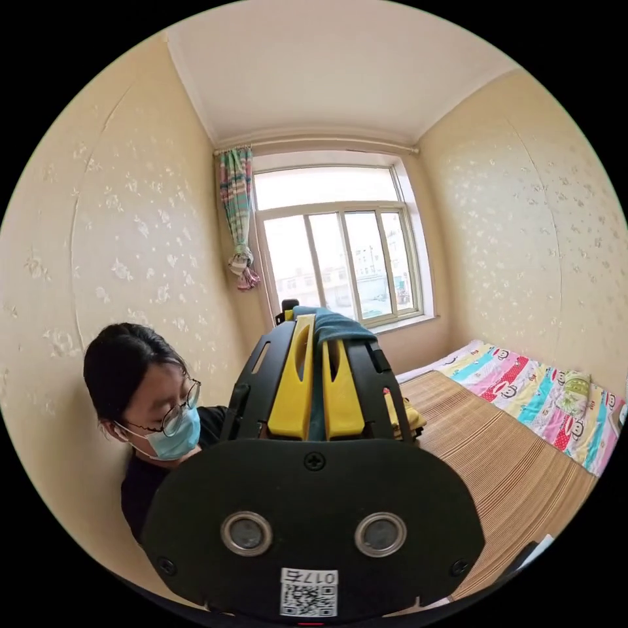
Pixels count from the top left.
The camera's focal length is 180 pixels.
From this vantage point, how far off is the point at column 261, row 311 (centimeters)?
170.9
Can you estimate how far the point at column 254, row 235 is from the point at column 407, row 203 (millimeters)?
1897
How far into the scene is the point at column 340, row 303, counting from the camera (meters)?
2.011
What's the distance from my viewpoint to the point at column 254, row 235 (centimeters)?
160.2
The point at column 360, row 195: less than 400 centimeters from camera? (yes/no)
Yes
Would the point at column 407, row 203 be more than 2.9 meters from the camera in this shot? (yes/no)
No
